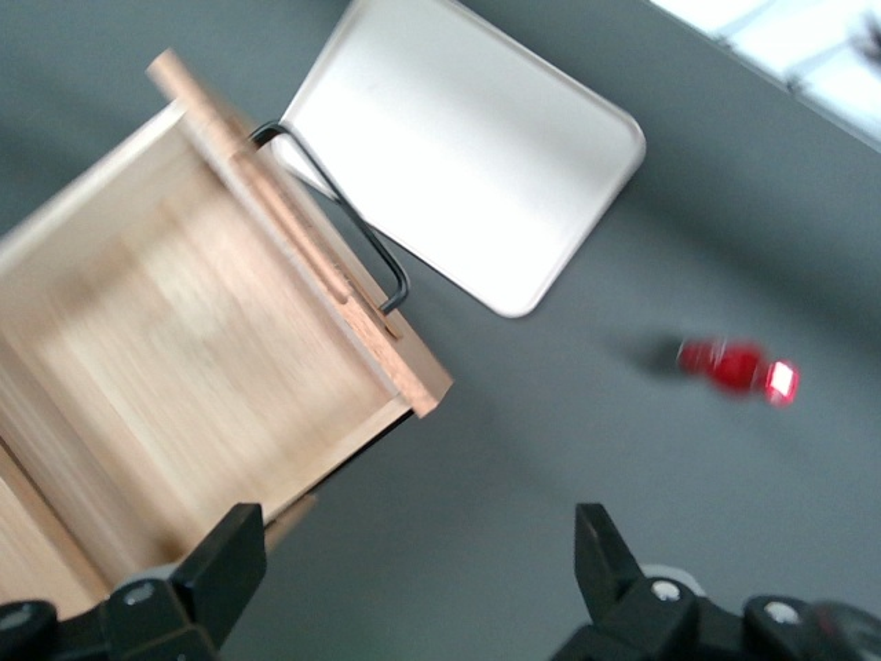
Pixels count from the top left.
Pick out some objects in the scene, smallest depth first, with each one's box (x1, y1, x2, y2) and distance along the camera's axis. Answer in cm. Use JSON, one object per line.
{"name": "wooden drawer", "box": [0, 54, 450, 614], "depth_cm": 44.3}
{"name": "red bottle", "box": [677, 340, 798, 406], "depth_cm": 49.9}
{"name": "white tray", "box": [284, 0, 644, 317], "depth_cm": 62.8}

